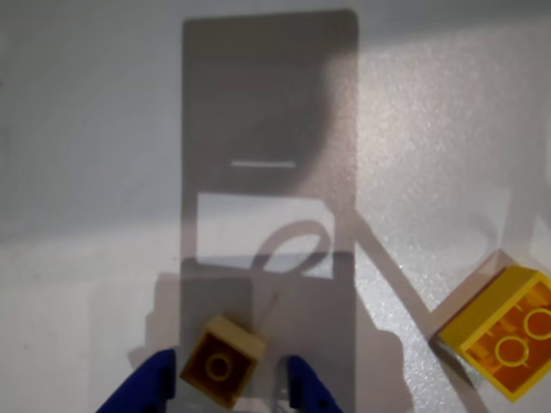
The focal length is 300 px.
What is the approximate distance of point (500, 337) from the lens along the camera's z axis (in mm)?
112

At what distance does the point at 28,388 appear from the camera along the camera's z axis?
0.148 metres

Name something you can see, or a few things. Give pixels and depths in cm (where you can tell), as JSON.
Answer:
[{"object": "larger yellow-orange lego brick", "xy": [508, 331], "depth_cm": 11.3}, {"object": "small tan lego brick", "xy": [222, 368]}]

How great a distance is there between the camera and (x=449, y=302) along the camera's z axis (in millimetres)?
127

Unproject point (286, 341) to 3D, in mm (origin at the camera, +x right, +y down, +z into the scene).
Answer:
(6, 59, 135)

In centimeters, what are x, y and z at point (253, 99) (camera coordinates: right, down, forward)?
(-0.9, -5.1, 13.6)

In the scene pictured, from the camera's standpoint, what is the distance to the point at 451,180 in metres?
0.127

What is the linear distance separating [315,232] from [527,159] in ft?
0.304

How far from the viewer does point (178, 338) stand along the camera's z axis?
14.1 centimetres

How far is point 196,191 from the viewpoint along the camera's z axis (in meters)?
0.140

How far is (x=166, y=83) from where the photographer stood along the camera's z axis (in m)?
0.138

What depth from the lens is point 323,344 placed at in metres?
0.133

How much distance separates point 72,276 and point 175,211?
61 mm

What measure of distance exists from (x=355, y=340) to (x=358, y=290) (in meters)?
0.022
